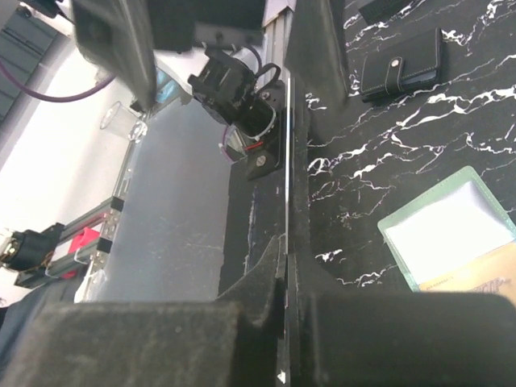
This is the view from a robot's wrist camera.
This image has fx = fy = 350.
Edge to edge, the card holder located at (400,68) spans 10 cm.
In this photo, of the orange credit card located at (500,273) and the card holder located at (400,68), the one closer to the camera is the orange credit card.
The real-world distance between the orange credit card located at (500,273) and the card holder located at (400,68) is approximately 27 cm.
